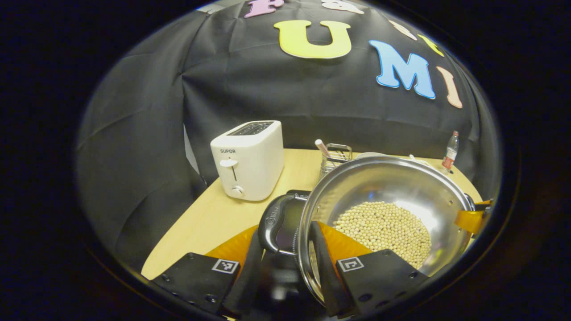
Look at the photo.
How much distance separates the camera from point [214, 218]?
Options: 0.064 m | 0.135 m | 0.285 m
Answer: 0.285 m
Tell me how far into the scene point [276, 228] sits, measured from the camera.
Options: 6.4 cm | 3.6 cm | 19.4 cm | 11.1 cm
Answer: 11.1 cm
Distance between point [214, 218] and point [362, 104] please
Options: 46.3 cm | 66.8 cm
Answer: 66.8 cm
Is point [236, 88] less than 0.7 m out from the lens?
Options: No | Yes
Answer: Yes
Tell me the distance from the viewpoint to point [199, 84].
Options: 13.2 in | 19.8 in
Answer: 19.8 in
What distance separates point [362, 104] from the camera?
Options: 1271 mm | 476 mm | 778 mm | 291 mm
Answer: 476 mm
